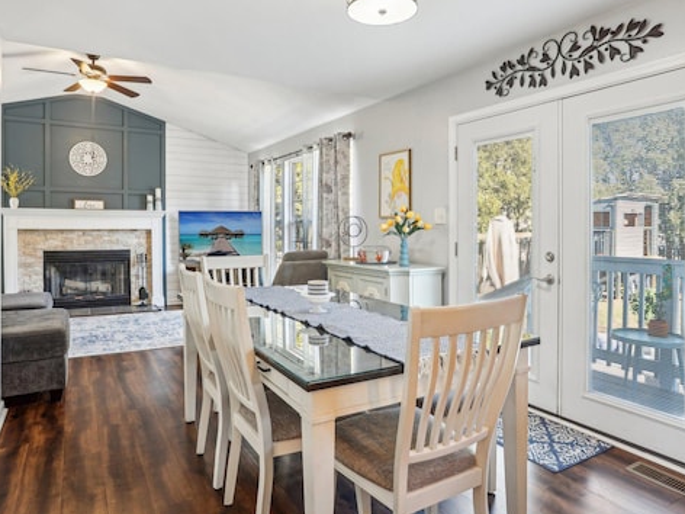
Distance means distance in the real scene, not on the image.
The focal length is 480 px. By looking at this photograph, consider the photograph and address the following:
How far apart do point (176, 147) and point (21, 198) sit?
7.57 ft

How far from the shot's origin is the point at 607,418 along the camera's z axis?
8.87 ft

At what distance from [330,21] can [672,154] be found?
77.9 inches

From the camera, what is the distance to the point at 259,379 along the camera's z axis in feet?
5.61

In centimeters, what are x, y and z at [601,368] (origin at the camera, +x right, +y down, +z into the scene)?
(148, 63, 274)

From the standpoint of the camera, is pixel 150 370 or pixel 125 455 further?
pixel 150 370

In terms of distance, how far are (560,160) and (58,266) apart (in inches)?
274

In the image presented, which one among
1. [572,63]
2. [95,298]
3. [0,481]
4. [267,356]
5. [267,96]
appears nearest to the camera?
[267,356]

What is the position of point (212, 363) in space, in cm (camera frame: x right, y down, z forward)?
(-62, 50, 227)

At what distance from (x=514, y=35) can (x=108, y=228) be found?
637cm

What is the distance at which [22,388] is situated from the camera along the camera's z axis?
10.5ft

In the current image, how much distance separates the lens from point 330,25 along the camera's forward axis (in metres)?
2.82

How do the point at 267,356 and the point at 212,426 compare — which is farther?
the point at 212,426

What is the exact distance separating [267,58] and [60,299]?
18.1 ft

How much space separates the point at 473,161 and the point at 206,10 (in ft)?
6.78

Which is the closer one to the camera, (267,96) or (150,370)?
(150,370)

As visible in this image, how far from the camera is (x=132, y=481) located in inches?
90.0

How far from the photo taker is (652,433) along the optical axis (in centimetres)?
250

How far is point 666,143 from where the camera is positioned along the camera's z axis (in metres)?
2.39

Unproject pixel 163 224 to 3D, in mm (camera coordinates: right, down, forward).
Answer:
(-2845, -525, 7528)

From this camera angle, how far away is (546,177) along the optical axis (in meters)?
2.97

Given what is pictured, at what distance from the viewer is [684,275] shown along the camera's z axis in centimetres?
235

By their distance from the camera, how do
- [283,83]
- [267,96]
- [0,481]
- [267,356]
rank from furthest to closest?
[267,96], [283,83], [0,481], [267,356]
